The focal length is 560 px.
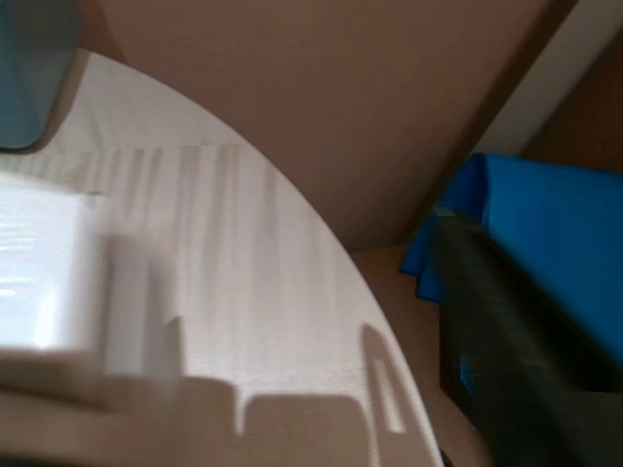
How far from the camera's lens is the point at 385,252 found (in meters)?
0.695

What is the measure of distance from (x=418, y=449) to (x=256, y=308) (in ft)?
0.277

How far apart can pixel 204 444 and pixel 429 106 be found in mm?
422

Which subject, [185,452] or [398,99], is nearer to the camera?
[185,452]

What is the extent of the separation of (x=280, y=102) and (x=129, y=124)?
0.224 m

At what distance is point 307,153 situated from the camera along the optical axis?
56.9cm

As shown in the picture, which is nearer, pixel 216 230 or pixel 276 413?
pixel 276 413

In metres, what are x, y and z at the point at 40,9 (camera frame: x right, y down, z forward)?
(-0.128, -0.107, 0.251)

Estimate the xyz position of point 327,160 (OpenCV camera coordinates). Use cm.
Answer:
(1.4, -7.5, 58.4)

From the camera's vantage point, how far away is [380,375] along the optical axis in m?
0.233

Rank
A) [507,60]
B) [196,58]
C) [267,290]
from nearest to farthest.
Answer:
[267,290] < [196,58] < [507,60]

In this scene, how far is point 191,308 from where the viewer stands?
0.240 metres

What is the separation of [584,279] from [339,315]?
31.4 cm

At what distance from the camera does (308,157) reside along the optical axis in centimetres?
57.5

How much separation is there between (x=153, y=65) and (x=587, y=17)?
340mm

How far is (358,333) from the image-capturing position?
24.4 centimetres

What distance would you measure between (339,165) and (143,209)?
0.352 metres

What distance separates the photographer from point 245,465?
0.676 feet

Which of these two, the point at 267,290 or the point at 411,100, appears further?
the point at 411,100

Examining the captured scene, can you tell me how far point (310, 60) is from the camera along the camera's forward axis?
1.541ft

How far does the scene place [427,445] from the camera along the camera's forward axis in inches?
8.70

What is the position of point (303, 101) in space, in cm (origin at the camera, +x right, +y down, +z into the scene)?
(-0.9, -11.7, 50.7)

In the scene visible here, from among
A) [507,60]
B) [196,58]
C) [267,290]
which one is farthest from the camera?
[507,60]
